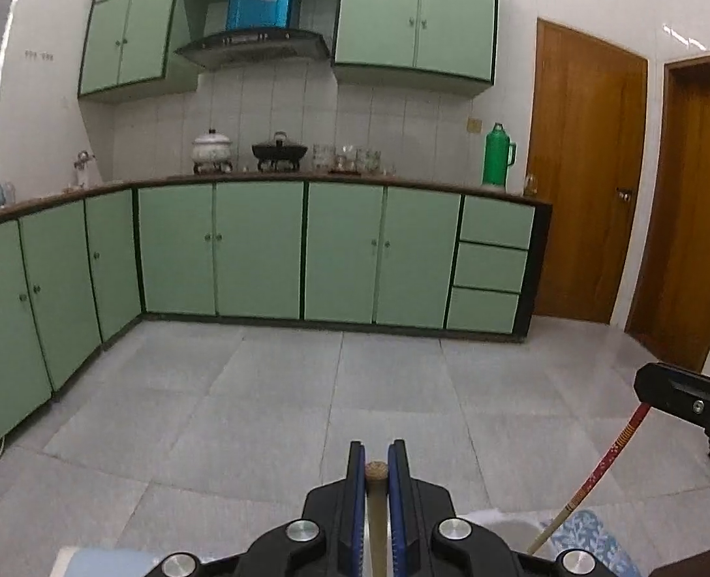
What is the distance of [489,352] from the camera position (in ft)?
6.376

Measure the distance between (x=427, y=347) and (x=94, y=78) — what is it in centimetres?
250.8

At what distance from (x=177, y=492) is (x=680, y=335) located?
2.773 meters

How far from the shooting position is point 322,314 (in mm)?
2061

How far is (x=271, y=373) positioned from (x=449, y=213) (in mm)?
1100

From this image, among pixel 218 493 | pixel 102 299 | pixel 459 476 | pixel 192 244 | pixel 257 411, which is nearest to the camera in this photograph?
pixel 218 493

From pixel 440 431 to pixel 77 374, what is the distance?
1590 mm

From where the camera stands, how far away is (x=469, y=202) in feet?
6.037

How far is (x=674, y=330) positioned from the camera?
1.982m

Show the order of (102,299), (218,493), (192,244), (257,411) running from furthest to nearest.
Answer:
(192,244), (102,299), (257,411), (218,493)

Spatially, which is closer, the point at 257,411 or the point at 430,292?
the point at 257,411

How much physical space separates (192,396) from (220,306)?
728 mm

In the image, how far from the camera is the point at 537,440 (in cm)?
126.0

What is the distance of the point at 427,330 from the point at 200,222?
130.6cm

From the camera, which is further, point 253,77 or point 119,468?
point 253,77

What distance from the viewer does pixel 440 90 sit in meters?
2.097

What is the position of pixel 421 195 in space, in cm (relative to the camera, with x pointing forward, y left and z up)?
(184.7, -30.7, 44.5)

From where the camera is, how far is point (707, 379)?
0.370ft

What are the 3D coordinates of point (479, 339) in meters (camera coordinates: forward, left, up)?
(2.082, -0.672, -0.268)

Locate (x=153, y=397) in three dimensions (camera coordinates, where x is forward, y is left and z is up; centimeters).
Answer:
(138.7, 80.0, -40.1)

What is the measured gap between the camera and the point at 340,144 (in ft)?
7.592

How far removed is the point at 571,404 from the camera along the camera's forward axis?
1.502 m

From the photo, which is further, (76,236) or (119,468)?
(76,236)
